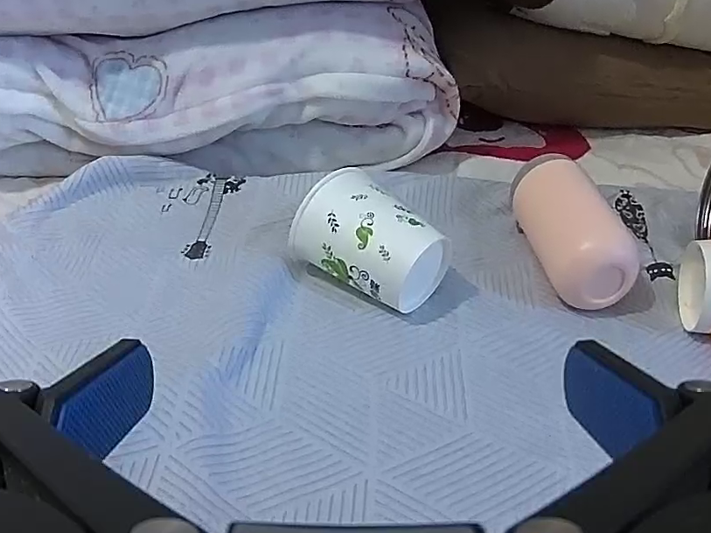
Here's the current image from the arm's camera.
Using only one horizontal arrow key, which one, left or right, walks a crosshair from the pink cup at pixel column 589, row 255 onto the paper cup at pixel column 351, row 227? left
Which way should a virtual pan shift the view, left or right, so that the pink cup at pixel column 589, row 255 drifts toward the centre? right
